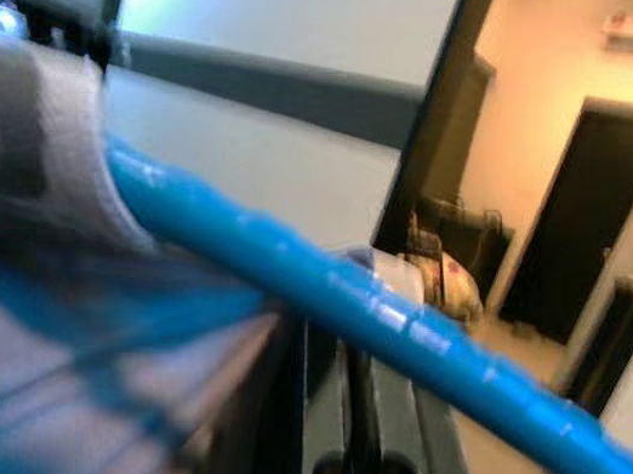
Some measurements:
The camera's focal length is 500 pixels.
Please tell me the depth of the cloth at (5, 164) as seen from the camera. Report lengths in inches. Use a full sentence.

From the viewpoint of this photo, the cloth at (5, 164) is 2.2 in away.

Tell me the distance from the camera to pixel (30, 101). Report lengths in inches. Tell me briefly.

Measured from the camera, pixel (30, 101) is 2.2 in away.

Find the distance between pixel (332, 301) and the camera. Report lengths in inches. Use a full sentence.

Relative to the camera, pixel (332, 301) sits at a depth of 2.6 in.

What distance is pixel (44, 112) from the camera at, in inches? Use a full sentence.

The distance between the camera and pixel (44, 112) comes out to 2.2 in.

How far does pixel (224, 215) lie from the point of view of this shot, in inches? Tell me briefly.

The camera sees pixel (224, 215) at a depth of 2.4 in.

